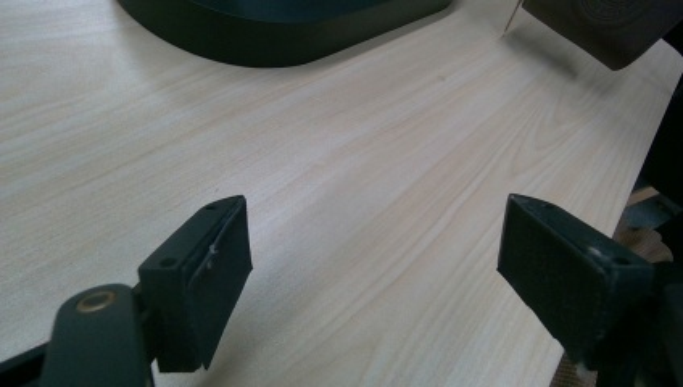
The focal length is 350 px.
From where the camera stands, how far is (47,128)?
140mm

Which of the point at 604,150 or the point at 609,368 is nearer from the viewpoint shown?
the point at 609,368

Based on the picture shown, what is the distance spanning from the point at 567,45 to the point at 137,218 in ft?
1.309

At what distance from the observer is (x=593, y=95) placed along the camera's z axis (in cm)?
30.8

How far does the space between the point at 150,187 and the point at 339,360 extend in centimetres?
10.2

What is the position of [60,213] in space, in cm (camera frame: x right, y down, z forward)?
(-10.3, 0.7, 12.7)

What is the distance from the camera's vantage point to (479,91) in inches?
9.95

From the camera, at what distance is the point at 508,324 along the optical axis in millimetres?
164

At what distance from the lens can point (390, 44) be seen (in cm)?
24.4

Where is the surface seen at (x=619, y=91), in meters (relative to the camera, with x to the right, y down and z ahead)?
(0.264, -0.098, 0.330)

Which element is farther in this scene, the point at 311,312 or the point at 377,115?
the point at 377,115

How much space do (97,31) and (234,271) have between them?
159mm

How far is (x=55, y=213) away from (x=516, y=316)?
200mm

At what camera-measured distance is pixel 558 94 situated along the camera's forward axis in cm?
28.8

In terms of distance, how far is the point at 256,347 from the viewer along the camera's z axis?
127 millimetres

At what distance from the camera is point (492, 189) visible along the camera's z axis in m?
0.206

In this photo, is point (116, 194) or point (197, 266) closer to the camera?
point (197, 266)

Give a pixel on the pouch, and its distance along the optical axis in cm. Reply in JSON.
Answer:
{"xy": [601, 26], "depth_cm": 26.1}
